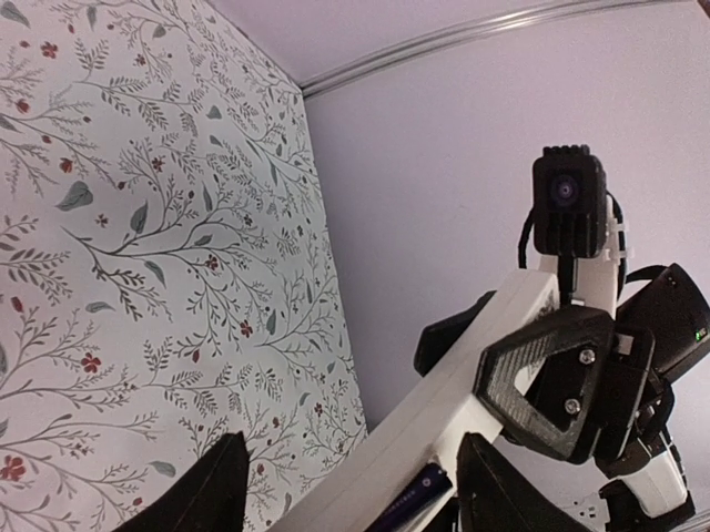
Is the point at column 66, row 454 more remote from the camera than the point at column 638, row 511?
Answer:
nope
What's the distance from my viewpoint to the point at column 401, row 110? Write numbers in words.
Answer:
sixty-eight centimetres
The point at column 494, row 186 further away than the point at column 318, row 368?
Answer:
yep
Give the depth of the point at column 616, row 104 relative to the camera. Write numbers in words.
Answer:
fifty-four centimetres
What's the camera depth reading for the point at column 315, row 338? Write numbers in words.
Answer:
fifty centimetres
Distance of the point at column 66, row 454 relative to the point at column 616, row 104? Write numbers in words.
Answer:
eighty-five centimetres
